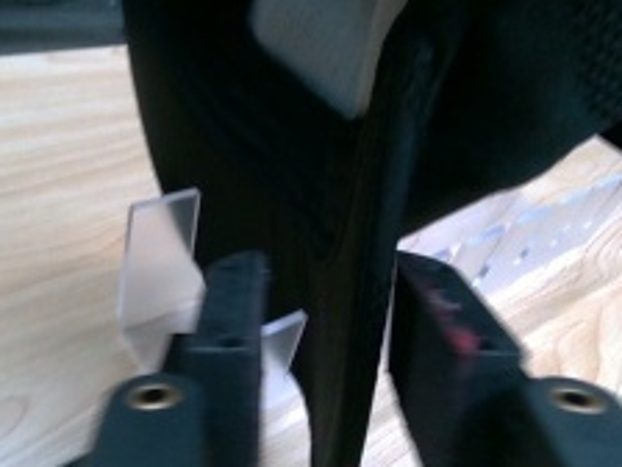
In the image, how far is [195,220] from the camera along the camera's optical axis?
8.80 inches

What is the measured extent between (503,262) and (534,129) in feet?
0.778

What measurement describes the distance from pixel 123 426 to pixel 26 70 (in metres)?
0.362

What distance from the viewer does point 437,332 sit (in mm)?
83

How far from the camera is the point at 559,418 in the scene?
6.7 cm

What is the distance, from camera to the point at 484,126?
8.1 cm

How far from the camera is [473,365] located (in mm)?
75

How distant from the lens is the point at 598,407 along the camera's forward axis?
0.227 feet

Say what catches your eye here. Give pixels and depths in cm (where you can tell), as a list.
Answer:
- cap (515, 62): 7.4 cm
- brim (354, 354): 8.2 cm
- pale rectangular label (326, 12)

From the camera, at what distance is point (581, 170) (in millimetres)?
484

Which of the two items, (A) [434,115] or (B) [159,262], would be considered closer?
(A) [434,115]

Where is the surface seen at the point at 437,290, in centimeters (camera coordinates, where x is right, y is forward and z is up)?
(1.9, 9.2, -0.9)

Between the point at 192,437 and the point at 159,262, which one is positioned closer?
the point at 192,437

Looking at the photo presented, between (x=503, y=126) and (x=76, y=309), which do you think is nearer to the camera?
(x=503, y=126)

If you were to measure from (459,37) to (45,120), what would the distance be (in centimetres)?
31.2

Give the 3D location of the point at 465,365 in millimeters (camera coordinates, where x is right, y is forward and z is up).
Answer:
(19, 76, -16)

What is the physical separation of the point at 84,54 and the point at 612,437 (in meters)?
0.409

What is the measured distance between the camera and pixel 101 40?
1719 millimetres
